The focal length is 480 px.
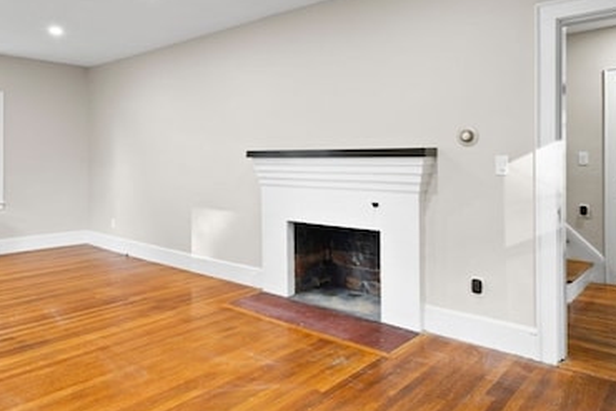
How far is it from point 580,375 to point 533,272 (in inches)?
24.1

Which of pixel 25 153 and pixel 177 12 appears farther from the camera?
pixel 25 153

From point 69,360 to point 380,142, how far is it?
266cm

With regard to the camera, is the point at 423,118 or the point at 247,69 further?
the point at 247,69

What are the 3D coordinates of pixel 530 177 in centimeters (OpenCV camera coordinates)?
(140, -19, 316)

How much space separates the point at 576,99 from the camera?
5099mm

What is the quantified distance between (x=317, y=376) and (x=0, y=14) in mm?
4223

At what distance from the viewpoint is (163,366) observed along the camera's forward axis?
301 centimetres

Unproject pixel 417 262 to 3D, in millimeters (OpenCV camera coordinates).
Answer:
(784, 396, 3627)

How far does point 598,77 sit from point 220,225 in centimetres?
417

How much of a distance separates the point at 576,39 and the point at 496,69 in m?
2.53

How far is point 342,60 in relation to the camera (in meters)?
3.99

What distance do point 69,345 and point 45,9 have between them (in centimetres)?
293

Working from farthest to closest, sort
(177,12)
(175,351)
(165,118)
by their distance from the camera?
(165,118), (177,12), (175,351)

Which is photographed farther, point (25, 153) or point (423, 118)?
point (25, 153)

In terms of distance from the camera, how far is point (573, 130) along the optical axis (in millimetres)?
5181

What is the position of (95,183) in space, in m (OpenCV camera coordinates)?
(-3.08, -0.33, 6.82)

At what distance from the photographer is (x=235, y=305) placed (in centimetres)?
422

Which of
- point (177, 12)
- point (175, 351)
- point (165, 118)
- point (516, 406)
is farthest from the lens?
point (165, 118)

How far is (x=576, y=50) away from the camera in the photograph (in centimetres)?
507

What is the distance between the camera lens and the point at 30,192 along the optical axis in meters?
6.35

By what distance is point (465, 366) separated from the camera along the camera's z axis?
310cm

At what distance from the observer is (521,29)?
3104 millimetres
